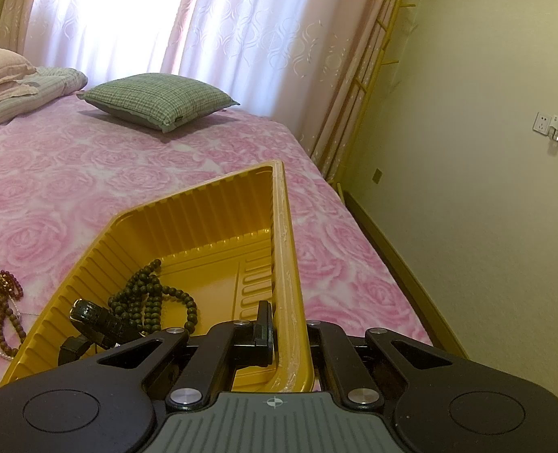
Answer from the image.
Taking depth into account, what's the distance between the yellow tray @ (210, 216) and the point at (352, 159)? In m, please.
About 1.96 m.
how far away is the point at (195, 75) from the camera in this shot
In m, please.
About 1.60 m.
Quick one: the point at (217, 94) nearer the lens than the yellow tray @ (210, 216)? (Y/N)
N.
